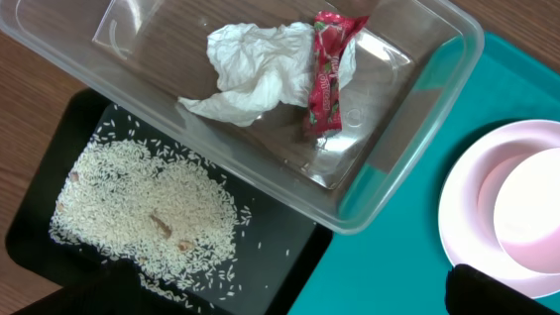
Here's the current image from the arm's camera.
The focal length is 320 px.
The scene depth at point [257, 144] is 33 cm.
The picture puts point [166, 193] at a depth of 34 cm.
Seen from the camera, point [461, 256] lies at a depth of 33 cm.
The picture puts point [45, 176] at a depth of 31 cm.
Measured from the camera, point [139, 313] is 33 cm away.
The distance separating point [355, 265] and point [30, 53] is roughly 40 cm.
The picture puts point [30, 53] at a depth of 33 cm.
